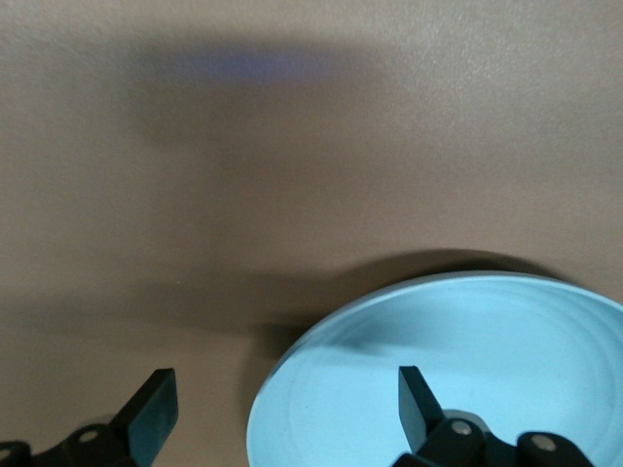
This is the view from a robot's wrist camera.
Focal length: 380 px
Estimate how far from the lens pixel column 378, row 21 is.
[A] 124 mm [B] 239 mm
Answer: [A] 124 mm
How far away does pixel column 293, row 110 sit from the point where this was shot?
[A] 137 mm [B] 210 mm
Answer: [A] 137 mm
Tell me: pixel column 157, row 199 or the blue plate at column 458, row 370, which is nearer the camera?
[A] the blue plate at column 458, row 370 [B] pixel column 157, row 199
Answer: [B] pixel column 157, row 199
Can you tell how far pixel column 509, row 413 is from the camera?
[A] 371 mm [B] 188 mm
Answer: [B] 188 mm
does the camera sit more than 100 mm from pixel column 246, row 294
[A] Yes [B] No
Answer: [A] Yes
